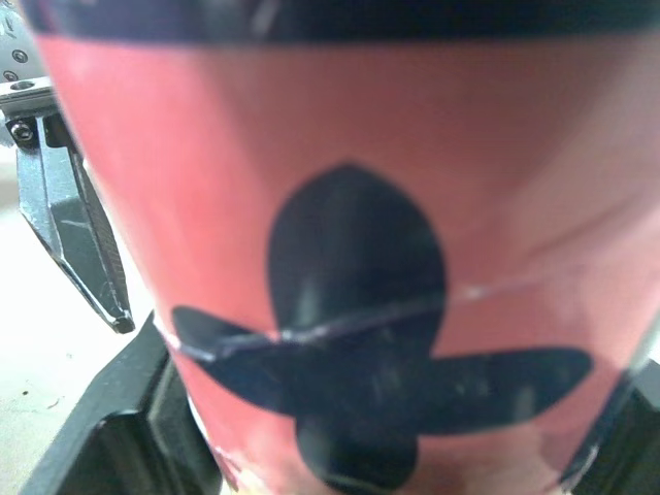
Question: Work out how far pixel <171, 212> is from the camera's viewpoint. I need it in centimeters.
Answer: It's roughly 4.8cm from the lens.

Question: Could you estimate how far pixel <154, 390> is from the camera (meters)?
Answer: Estimated at 0.061m.

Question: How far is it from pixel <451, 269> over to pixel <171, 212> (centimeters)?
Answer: Best guess: 3.4cm.

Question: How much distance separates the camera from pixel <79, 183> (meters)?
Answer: 0.104m, roughly.

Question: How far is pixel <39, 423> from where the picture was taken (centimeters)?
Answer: Close to 11.3cm.

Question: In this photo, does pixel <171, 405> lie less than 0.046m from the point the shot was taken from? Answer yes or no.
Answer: no

